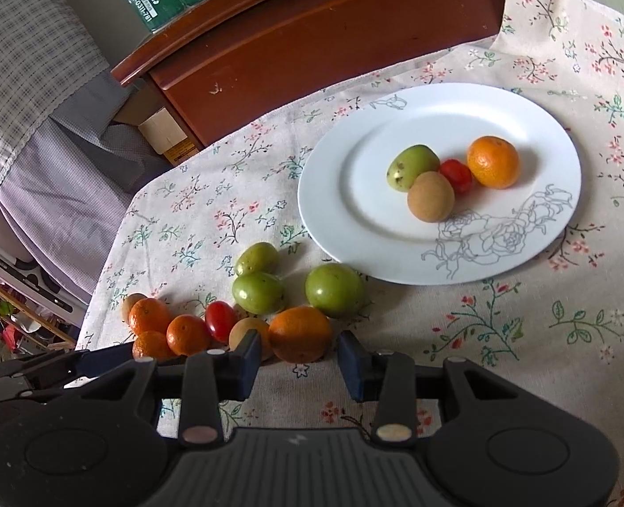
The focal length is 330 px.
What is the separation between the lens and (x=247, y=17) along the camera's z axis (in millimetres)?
268

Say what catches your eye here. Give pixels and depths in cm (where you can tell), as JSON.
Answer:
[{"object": "brown fruit", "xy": [241, 330]}, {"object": "white plate", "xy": [345, 193], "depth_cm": 23.3}, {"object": "orange", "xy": [492, 162], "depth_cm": 16.7}]

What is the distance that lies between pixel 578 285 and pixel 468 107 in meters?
0.173

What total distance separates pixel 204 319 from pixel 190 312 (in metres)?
0.019

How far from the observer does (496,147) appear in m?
0.166

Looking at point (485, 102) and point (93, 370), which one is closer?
point (93, 370)

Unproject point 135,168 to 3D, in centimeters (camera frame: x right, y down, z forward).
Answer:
(-32.1, -15.8, 52.9)

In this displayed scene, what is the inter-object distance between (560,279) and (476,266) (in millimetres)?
48

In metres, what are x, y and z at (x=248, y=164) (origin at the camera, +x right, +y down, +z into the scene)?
(-0.065, -0.092, 0.328)

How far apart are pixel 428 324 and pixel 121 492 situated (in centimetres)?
14.9

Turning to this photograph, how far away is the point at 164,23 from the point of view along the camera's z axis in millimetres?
260

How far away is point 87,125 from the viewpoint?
434 millimetres

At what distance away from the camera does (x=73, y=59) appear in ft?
1.338

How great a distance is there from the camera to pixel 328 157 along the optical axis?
0.259 metres

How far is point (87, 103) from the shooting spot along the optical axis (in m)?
0.444

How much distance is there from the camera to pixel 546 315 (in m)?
0.130

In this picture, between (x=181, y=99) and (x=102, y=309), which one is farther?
(x=181, y=99)

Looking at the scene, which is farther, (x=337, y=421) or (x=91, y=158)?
(x=91, y=158)
